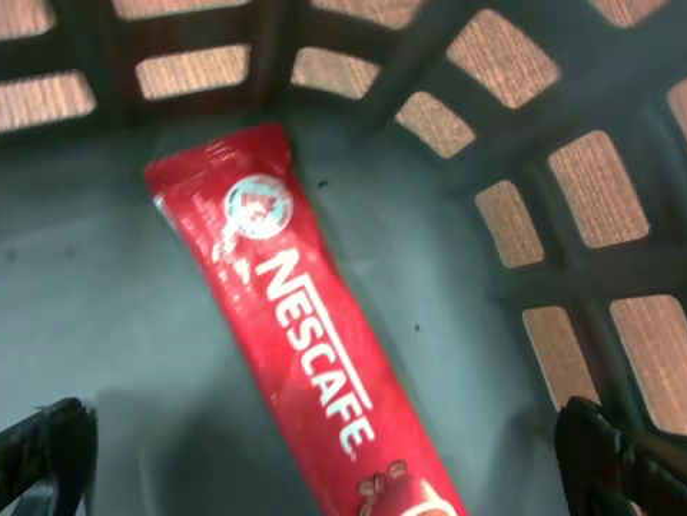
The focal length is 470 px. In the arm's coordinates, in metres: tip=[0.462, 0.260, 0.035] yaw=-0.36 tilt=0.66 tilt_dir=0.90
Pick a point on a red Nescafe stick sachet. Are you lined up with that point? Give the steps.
Red Nescafe stick sachet: at (301, 344)
Spot straight below the gripper: (312, 412)
Gap right in the picture ≈ -0.004 m
Gap up in the picture ≈ 0.016 m
Picture right, in the arm's axes = (cos(yaw), sin(yaw)) = (cos(-0.36), sin(-0.36)) = (0.936, -0.352)
Picture up, in the arm's axes = (-sin(yaw), cos(yaw)) = (0.352, 0.936)
Move = gap right × picture right + gap up × picture up = -0.004 × (0.936, -0.352) + 0.016 × (0.352, 0.936) = (0.002, 0.016) m
Goal = tip + move = (0.462, 0.260) + (0.002, 0.016) = (0.464, 0.276) m
Length of the move = √(0.002² + 0.016²) = 0.016 m
Lined up (within 0.02 m)? 0.016 < 0.02, so yes
